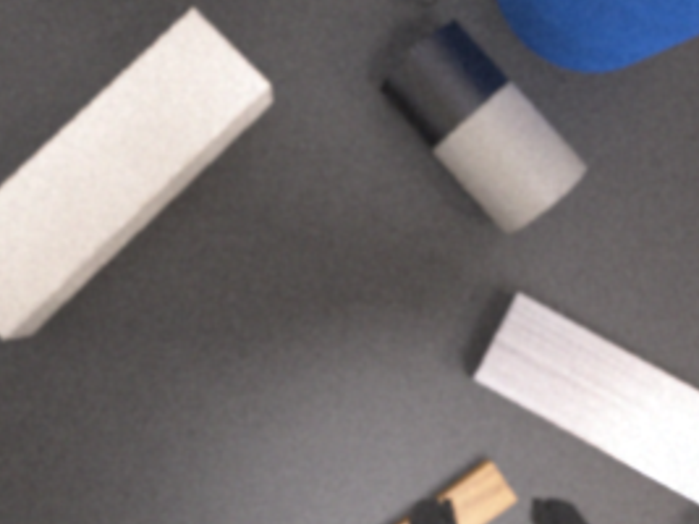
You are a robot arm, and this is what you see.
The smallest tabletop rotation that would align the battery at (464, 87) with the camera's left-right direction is 48°.
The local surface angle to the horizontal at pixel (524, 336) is 0°.
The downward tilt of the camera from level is 85°.
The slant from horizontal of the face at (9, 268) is 0°.
